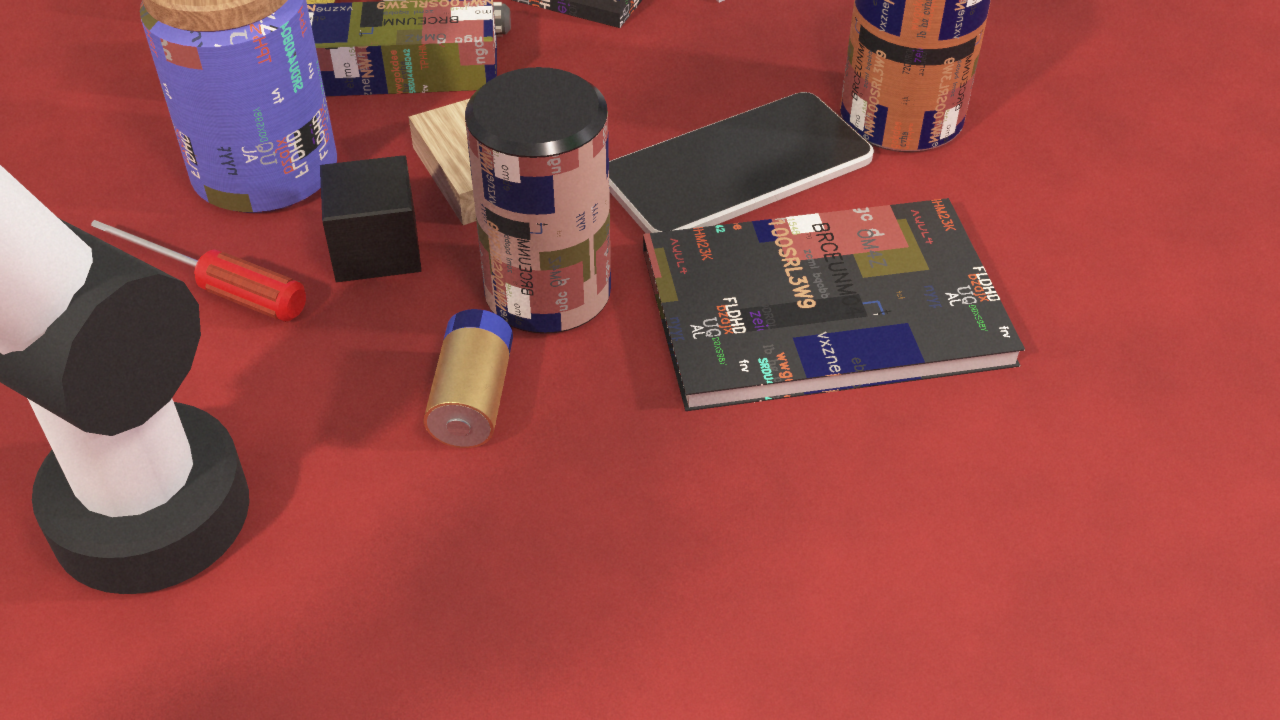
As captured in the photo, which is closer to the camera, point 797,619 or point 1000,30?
point 797,619

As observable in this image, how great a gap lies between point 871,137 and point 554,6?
237mm

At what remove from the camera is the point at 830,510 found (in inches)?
24.81

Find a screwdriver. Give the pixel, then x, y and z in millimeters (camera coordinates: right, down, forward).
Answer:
(234,279), at (-206, -41, 703)

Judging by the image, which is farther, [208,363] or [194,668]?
[208,363]

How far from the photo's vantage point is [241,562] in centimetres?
61.0

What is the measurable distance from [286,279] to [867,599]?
0.33 meters

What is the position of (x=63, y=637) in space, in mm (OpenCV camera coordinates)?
(-244, 117, 584)

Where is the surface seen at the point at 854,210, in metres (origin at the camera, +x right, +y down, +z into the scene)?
(0.117, -0.081, 0.752)

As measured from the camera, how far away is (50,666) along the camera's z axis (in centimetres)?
57.5

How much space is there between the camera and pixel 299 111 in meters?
0.73

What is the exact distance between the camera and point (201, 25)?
0.68m

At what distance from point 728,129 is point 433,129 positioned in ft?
0.56

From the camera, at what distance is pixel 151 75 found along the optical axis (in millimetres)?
857

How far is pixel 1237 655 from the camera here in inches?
22.81

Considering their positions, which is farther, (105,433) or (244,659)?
(244,659)

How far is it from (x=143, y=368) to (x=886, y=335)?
35.2 cm

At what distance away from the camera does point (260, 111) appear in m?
0.72

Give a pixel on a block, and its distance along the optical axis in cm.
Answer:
[369, 218], 70.3 cm
